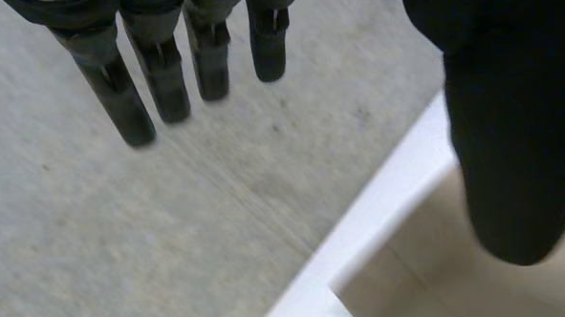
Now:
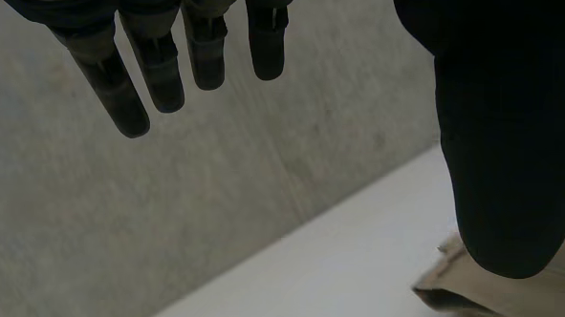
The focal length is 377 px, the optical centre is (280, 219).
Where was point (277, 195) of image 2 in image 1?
[258, 232]
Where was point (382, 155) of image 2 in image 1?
[375, 131]
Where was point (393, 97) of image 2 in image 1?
[358, 59]
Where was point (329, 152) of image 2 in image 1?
[305, 152]
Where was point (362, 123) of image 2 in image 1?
[333, 102]
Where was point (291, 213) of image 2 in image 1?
[286, 250]
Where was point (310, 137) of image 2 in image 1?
[272, 142]
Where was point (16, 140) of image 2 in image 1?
out of view
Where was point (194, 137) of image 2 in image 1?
[115, 198]
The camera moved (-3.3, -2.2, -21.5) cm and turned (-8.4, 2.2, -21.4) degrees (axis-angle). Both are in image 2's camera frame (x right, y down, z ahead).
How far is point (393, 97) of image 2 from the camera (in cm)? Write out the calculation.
Same point in image 1: (358, 59)
Lens distortion: small
With the camera's turn undone = (358, 59) rotated by (8.4, -2.2, 21.4) degrees = (415, 33)
Shift in y = 33 - 97 = -64 px
Pixels from centre = 33 - 219 = -186 px
Depth = (focal length * move down - pixels from centre * move ahead) / shift = (377 * (-2.2) - (-186) * (-21.5)) / (-64) = (-829.4 - 3999) / (-64) = -4828.4 / (-64) = 75.4 cm
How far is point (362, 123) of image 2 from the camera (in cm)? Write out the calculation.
Same point in image 1: (333, 102)
Lens distortion: small
With the camera's turn undone = (333, 102) rotated by (8.4, -2.2, 21.4) degrees = (372, 67)
Shift in y = 67 - 123 = -56 px
Pixels from centre = 67 - 219 = -152 px
Depth = (focal length * move down - pixels from centre * move ahead) / shift = (377 * (-2.2) - (-152) * (-21.5)) / (-56) = (-829.4 - 3268) / (-56) = -4097.4 / (-56) = 73.2 cm
